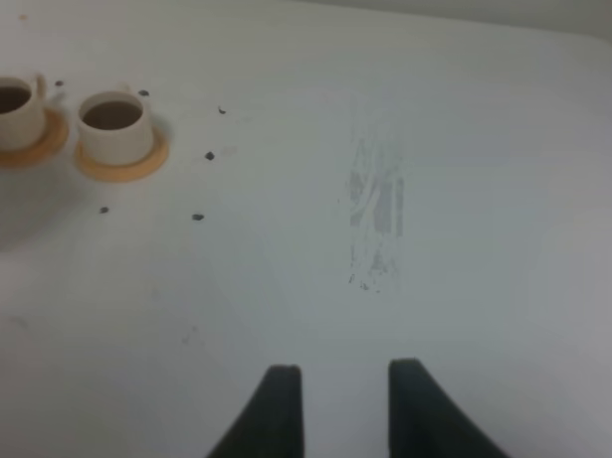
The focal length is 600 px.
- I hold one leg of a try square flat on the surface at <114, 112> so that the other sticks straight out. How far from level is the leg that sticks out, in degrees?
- approximately 35 deg
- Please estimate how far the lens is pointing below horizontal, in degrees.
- approximately 48 deg
